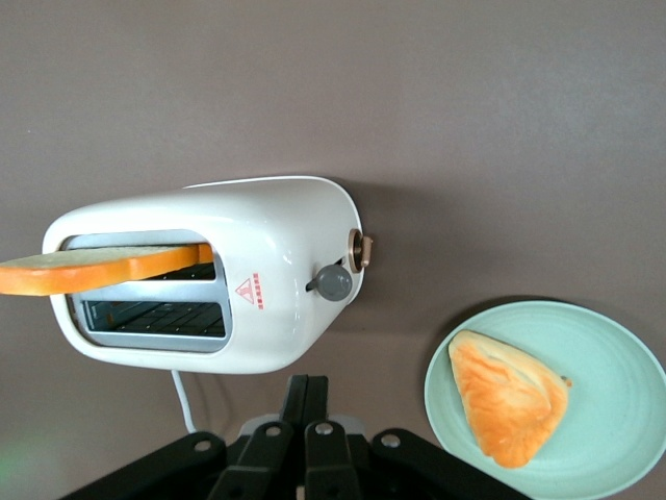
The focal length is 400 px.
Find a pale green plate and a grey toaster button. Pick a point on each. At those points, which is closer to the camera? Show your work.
Pale green plate: at (624, 355), depth ~ 33.4 cm
Grey toaster button: at (333, 282), depth ~ 25.6 cm
Comparison: 25.6 < 33.4
Answer: grey toaster button
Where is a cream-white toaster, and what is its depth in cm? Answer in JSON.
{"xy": [209, 275], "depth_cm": 27.9}
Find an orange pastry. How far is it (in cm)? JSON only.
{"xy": [510, 400], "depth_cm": 33.5}
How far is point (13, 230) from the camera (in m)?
0.543
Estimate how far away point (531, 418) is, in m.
0.333
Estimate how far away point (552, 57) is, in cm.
31.2
